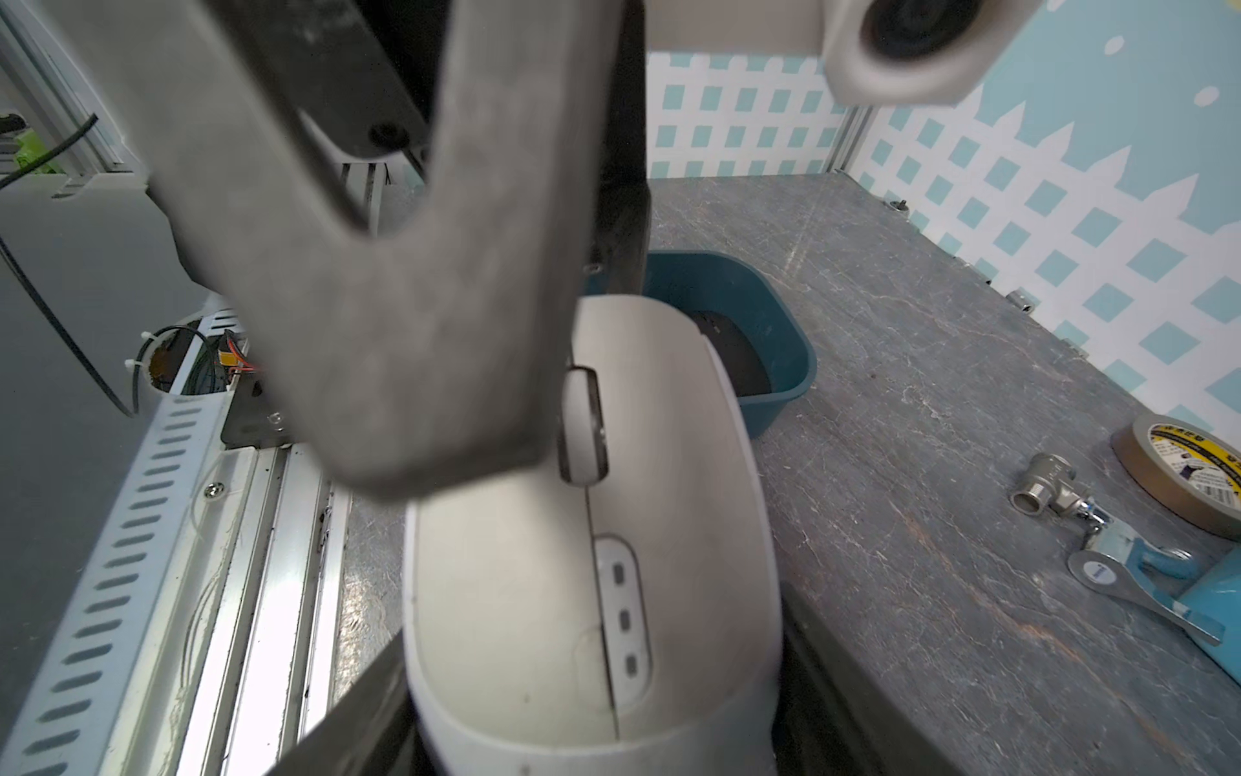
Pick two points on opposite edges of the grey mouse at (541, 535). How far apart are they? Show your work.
Physical size ≈ 6.2 cm
Endpoints: (404, 535), (770, 535)
Apparent size = 770 − 404 = 366 px
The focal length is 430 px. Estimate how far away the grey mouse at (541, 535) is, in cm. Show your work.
Distance from the camera = focal length × physical size / apparent size = 430 × 6.2 / 366 = 7.3 cm
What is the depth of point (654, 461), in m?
0.07
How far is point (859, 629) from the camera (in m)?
0.27
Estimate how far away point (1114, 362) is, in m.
0.48
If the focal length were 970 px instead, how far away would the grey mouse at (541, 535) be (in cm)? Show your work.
Distance from the camera = focal length × physical size / apparent size = 970 × 6.2 / 366 = 16.4 cm
